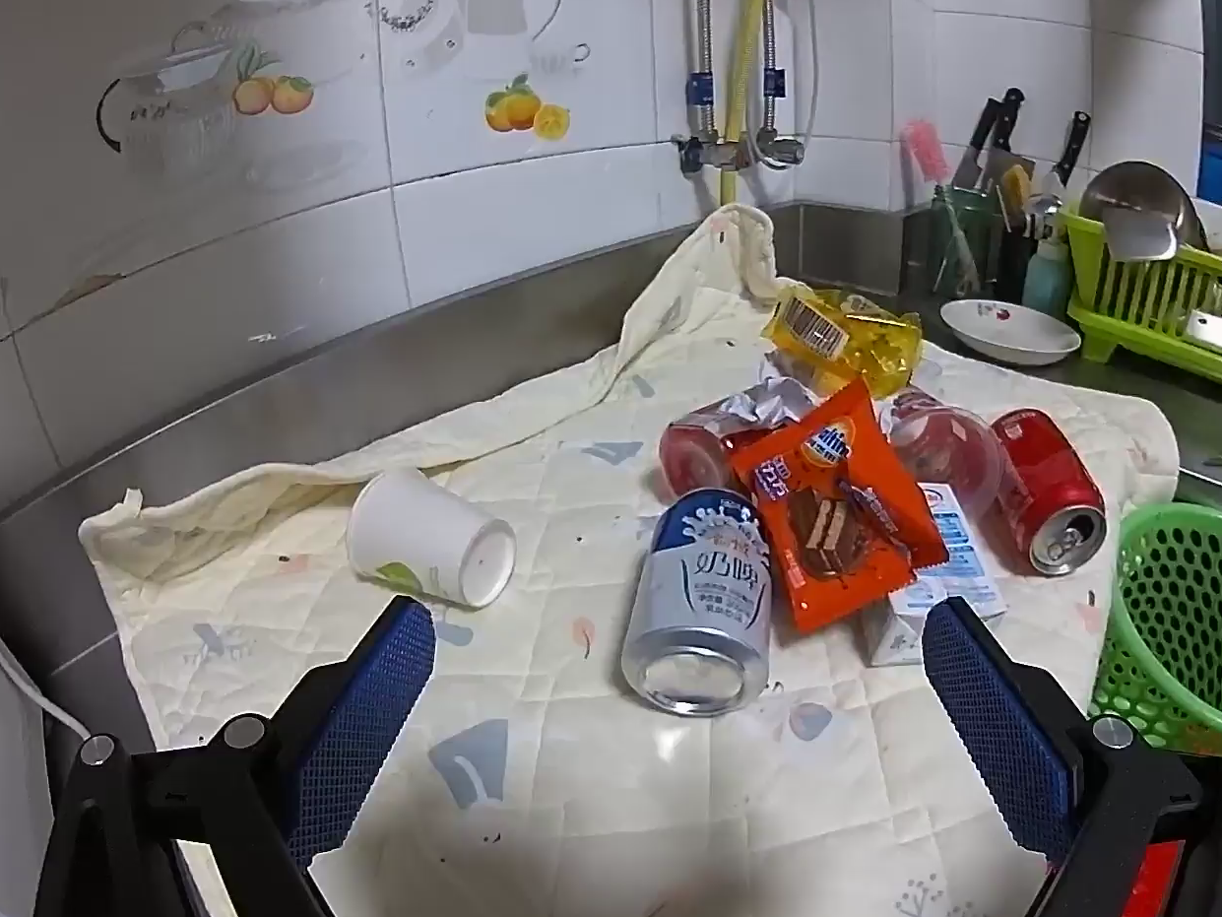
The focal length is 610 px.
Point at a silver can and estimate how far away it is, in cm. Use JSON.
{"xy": [697, 618], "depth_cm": 24.4}
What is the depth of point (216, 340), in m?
0.342
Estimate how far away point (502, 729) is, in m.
0.257
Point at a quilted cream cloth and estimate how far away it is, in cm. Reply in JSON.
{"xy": [574, 828], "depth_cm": 21.2}
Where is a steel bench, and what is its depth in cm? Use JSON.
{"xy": [212, 407], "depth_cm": 33.4}
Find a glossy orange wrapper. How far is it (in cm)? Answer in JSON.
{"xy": [836, 524], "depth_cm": 29.5}
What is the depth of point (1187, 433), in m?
0.482
